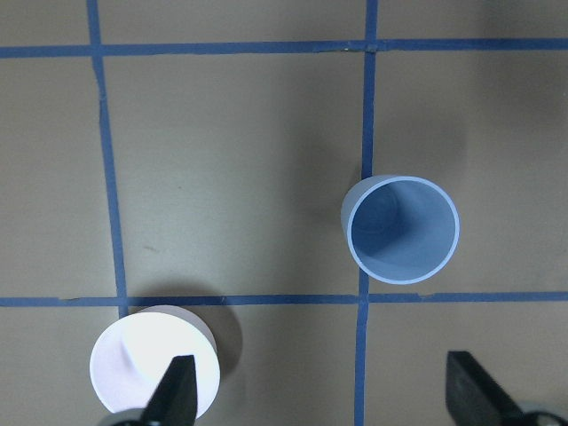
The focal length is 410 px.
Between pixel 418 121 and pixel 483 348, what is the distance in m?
0.237

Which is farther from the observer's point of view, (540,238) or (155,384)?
(155,384)

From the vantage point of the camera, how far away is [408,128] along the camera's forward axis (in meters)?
0.376

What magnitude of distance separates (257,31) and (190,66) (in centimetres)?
6.7

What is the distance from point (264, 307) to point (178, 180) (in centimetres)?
14.9

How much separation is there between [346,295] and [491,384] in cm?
28.8

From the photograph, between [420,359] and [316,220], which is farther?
[420,359]

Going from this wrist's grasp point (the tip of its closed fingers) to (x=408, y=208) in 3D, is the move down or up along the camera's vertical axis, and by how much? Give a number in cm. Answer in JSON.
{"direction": "up", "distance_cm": 6.3}

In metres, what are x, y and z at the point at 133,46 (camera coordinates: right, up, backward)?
(-0.135, 0.149, -0.364)

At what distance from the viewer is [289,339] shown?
415 millimetres

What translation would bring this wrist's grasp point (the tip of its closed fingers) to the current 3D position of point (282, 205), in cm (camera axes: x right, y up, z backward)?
(-1.6, 6.6, -23.0)

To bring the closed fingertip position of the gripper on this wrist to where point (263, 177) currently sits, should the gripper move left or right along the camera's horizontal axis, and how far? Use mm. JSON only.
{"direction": "left", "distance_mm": 34}

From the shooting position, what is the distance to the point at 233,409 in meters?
0.430

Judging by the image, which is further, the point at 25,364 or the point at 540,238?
the point at 25,364

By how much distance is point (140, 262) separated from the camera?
402 mm

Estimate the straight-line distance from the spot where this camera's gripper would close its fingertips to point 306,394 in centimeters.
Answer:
29.6

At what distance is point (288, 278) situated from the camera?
40.4cm

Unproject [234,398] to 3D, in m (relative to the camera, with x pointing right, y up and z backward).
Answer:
(-0.054, -0.191, -0.428)

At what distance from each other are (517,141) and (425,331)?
0.201m

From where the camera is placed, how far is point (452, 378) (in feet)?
0.459

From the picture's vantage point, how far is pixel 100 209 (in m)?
0.393

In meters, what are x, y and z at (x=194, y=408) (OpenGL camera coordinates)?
(-0.032, -0.068, -0.144)

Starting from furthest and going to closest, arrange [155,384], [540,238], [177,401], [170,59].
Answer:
[155,384]
[540,238]
[170,59]
[177,401]

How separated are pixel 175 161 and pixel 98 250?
11.7cm

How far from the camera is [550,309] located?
40.7cm

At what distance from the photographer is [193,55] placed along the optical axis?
36.5 centimetres

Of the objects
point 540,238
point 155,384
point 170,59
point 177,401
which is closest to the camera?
point 177,401
